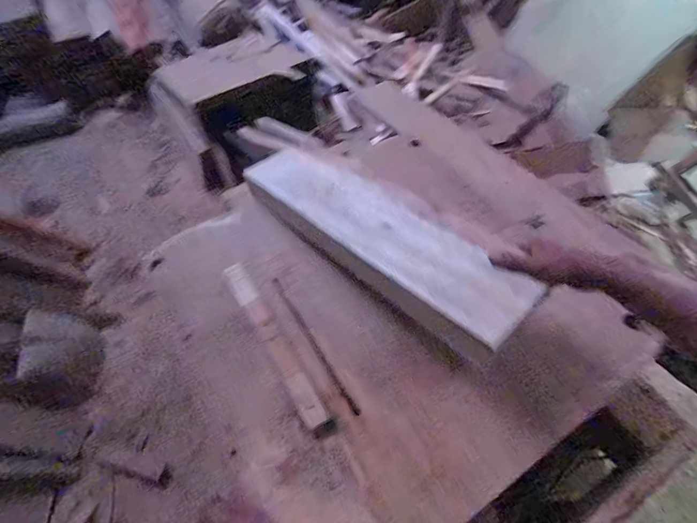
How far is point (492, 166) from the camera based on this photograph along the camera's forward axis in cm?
112.1

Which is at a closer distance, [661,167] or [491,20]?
[661,167]

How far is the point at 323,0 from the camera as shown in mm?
2384

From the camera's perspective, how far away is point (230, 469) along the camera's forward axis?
530 mm

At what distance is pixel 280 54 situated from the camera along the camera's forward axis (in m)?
1.96

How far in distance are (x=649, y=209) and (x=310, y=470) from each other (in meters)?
2.01

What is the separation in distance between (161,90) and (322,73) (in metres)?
0.89

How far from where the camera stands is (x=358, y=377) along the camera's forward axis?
0.63m

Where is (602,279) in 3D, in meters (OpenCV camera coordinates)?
(0.357, 0.025, 0.505)

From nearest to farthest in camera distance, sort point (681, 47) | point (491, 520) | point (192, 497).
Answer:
point (192, 497), point (491, 520), point (681, 47)

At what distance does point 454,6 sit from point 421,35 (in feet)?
0.72

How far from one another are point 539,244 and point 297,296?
54.7cm

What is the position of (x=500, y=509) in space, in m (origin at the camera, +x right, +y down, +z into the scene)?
(0.269, 0.439, 0.635)

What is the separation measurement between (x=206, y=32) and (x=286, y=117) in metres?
1.07

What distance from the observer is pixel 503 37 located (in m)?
2.02

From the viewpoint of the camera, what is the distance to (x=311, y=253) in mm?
763

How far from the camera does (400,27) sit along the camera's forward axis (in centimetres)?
221.2

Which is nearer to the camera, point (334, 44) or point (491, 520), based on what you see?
point (491, 520)

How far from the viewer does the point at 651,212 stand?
1729 millimetres

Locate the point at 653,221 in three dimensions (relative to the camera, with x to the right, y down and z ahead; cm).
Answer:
(148.3, -19.4, 174.3)

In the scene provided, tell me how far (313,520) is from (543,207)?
36.57 inches

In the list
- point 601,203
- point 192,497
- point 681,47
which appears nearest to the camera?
point 192,497

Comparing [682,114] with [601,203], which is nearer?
[601,203]
